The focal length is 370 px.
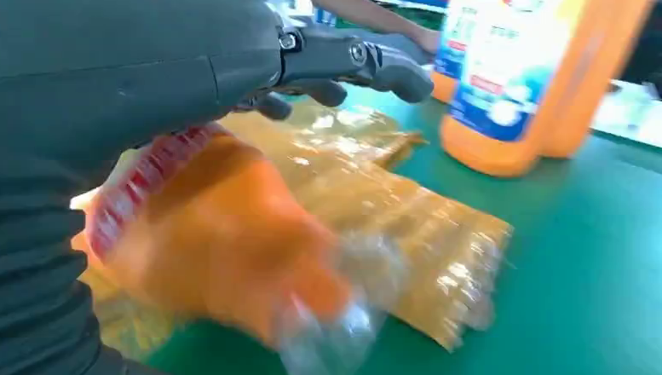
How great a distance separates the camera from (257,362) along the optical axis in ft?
0.459

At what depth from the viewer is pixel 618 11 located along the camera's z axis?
0.270 meters

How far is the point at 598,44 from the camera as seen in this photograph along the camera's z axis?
277 millimetres

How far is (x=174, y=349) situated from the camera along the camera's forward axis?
141 millimetres

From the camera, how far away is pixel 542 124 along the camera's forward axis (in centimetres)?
27.6

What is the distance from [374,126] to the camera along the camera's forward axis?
0.344 metres

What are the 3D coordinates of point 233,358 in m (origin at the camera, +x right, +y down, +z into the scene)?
(-0.038, 0.066, 0.140)

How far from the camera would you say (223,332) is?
14.9 cm

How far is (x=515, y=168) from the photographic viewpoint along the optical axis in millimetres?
289

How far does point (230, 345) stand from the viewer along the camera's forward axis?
14.5 cm
